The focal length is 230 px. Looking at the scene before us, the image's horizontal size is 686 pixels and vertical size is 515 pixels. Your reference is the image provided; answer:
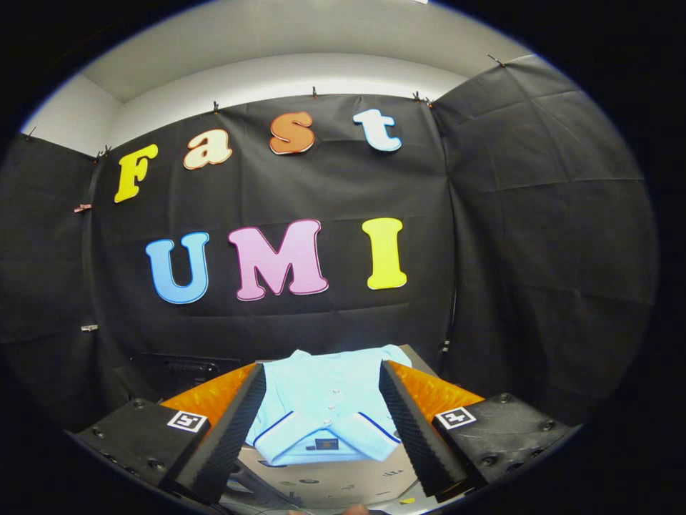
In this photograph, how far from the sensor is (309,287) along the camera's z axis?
2.852ft

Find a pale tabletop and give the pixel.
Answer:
(325, 483)

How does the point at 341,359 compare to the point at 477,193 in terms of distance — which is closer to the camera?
the point at 341,359

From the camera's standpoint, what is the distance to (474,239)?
848 millimetres

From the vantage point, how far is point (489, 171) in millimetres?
708

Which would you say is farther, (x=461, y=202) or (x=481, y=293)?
(x=461, y=202)

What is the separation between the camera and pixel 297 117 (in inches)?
34.71

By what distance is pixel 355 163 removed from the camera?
2.962 ft

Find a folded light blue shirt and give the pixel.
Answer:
(325, 408)

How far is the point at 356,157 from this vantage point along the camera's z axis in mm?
903

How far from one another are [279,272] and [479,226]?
0.81 m

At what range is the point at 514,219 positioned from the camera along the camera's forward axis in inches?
25.31

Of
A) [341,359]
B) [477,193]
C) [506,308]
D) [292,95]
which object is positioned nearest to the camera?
[341,359]

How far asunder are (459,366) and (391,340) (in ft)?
1.29

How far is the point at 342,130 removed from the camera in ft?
2.95

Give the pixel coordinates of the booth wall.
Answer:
(539, 214)

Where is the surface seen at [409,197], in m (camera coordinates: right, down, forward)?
(0.282, -0.287, 0.925)

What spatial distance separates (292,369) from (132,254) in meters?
0.97

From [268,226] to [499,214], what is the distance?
873 millimetres

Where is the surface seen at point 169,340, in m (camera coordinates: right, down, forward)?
(-0.769, 0.419, 0.772)
